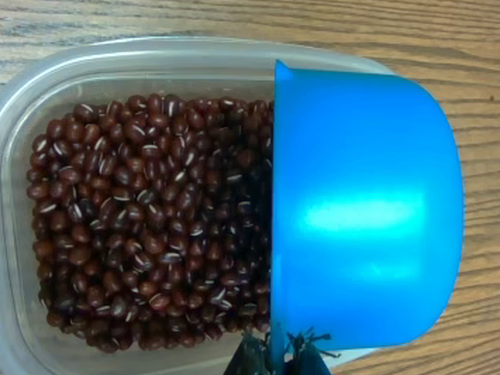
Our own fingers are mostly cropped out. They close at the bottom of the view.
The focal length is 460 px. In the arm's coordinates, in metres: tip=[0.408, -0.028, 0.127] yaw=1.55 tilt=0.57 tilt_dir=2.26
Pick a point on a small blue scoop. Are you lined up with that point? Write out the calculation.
Small blue scoop: at (369, 196)
Going straight down, the gripper lands at: (193, 279)
Error right in the image ≈ 0.024 m
Error up in the image ≈ 0.035 m
Image right, in the arm's axes = (cos(yaw), sin(yaw)) = (cos(1.55), sin(1.55)) = (0.021, 1.000)
Image up, in the arm's axes = (-sin(yaw), cos(yaw)) = (-1.000, 0.021)
Move = error right × image right + error up × image up = 0.024 × (0.021, 1.000) + 0.035 × (-1.000, 0.021) = (-0.034, 0.025) m
Goal = tip + move = (0.408, -0.028) + (-0.034, 0.025) = (0.374, -0.003) m
Length of the move = √((-0.034)² + 0.025²) = 0.042 m
Lined up (within 0.02 m)? 0.042 ≥ 0.02, so no
